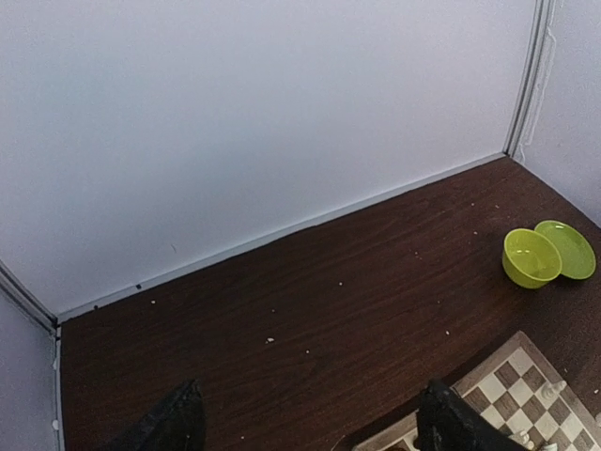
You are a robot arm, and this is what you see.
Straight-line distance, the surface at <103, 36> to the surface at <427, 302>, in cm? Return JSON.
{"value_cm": 57.0}
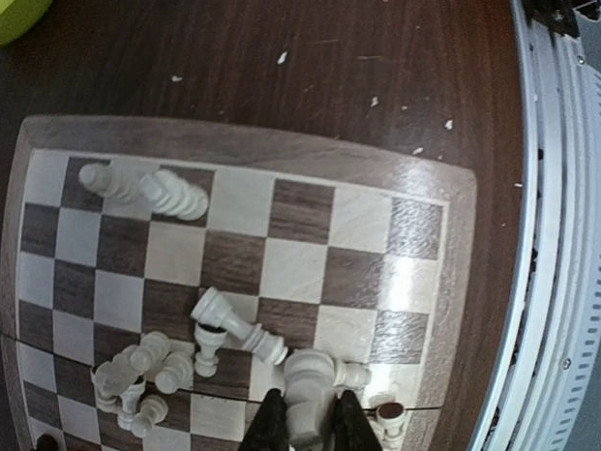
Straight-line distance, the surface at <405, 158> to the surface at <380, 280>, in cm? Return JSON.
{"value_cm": 6.6}
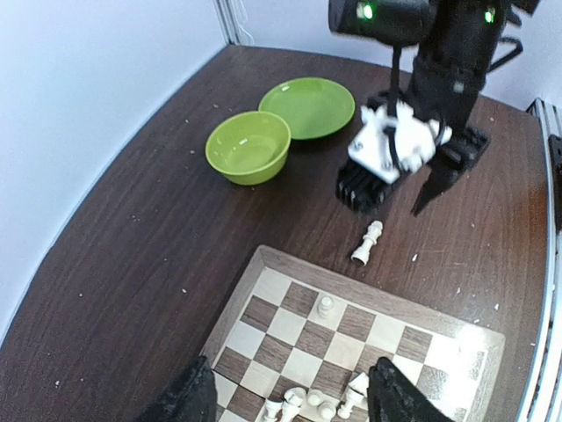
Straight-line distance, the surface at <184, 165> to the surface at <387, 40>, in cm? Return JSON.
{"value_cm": 35.8}
